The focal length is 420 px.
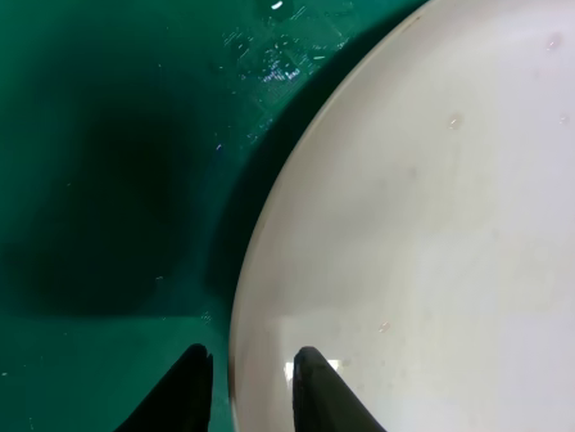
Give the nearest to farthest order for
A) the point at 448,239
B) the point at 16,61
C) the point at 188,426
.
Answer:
the point at 188,426
the point at 16,61
the point at 448,239

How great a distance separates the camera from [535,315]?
0.416ft

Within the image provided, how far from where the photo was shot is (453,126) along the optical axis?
10.6 cm

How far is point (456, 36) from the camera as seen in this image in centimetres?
10.0

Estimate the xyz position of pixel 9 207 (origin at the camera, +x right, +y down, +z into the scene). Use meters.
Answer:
(-0.066, -0.002, 0.093)

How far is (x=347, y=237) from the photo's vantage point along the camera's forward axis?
0.345ft

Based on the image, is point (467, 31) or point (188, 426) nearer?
point (188, 426)

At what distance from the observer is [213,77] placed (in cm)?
9.7

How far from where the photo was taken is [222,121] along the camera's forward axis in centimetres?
9.9

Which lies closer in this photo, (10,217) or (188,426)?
(188,426)

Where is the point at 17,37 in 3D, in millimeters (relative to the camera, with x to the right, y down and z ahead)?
(-59, -39, 86)

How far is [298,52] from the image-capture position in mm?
98

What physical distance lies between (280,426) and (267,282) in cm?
4.2

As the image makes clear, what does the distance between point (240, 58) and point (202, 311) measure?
0.065 m

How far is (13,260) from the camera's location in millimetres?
95

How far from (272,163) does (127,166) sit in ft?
0.114

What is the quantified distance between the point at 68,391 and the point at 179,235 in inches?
2.04

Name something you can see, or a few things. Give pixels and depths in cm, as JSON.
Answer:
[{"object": "plate", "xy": [457, 217], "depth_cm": 11.2}, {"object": "tray", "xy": [34, 140], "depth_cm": 9.1}]
